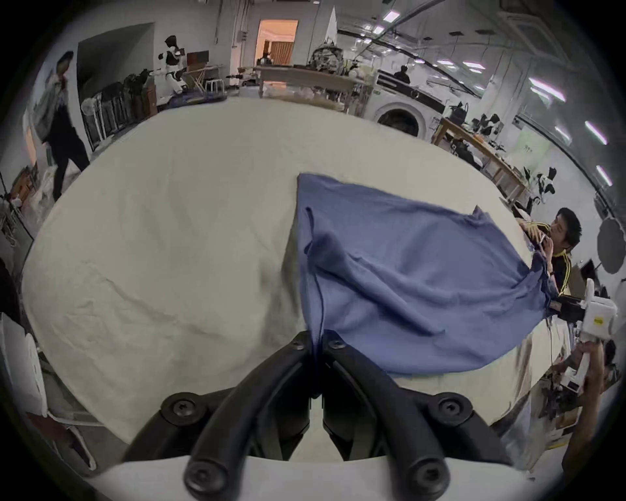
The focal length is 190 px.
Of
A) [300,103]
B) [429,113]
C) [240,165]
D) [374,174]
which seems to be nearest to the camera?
[240,165]

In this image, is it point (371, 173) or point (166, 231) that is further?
point (371, 173)

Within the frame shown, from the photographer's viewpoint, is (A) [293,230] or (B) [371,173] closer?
(A) [293,230]

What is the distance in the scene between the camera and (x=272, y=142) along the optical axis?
39.4cm

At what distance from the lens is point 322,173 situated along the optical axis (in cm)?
34.6

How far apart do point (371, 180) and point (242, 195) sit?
26.9 cm

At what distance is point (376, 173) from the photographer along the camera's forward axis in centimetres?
40.3

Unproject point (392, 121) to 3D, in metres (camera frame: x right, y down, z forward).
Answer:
(0.616, -1.003, 1.128)

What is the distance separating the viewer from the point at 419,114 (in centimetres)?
100.2

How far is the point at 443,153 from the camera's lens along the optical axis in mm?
756

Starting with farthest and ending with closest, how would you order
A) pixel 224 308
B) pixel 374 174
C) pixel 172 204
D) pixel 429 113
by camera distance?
pixel 429 113 > pixel 374 174 > pixel 172 204 > pixel 224 308

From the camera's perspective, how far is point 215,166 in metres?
0.30

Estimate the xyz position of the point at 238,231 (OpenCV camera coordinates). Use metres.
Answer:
(-0.100, -0.026, 0.237)

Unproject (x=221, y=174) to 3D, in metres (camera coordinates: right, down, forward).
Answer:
(-0.168, -0.141, 0.294)

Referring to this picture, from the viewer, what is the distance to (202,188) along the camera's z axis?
26.7 centimetres

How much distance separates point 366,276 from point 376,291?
0.062 feet

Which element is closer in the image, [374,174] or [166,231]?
[166,231]

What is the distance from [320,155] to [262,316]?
1.209 feet

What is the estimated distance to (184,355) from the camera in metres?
0.14

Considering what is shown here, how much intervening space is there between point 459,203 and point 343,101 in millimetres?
1454

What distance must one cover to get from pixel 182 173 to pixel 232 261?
0.23 metres

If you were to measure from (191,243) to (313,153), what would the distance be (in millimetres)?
329

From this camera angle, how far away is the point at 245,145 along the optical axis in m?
0.36
